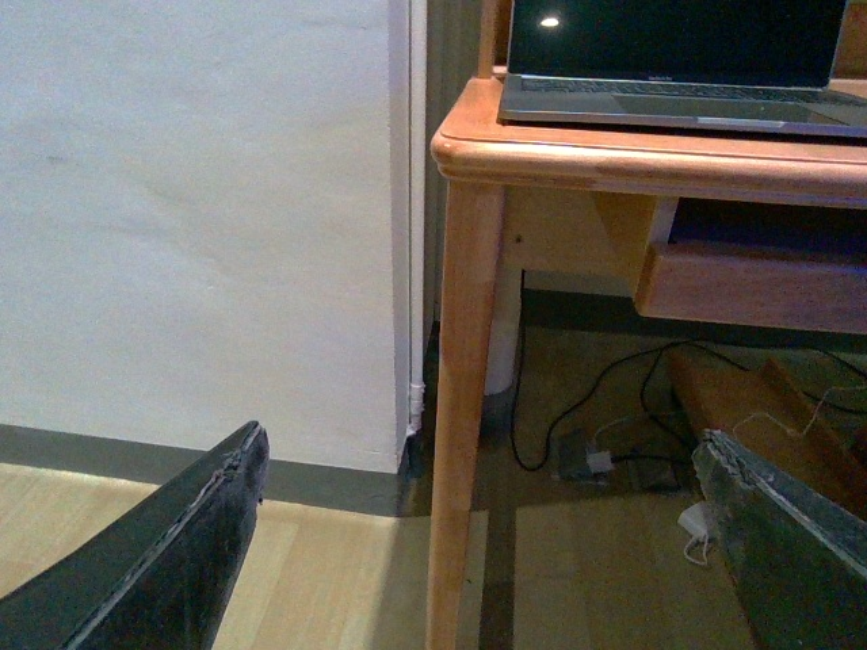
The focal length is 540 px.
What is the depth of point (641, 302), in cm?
36.2
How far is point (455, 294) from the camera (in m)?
0.39
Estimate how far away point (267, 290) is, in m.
0.78
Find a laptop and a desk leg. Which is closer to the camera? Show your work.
Laptop: pixel (696, 80), depth ≈ 52.8 cm
Desk leg: pixel (474, 220), depth ≈ 36.3 cm
Compare the depths: 36.3 < 52.8
Closer to the camera: desk leg
